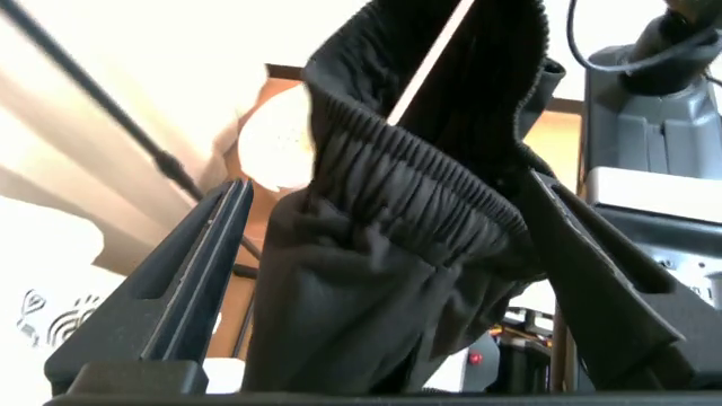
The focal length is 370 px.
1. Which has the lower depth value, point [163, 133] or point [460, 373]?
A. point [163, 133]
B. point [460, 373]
B
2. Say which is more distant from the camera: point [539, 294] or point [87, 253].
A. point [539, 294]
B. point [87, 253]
A
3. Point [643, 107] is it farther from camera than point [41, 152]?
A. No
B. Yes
A
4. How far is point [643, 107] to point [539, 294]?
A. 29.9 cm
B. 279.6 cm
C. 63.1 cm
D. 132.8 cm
C
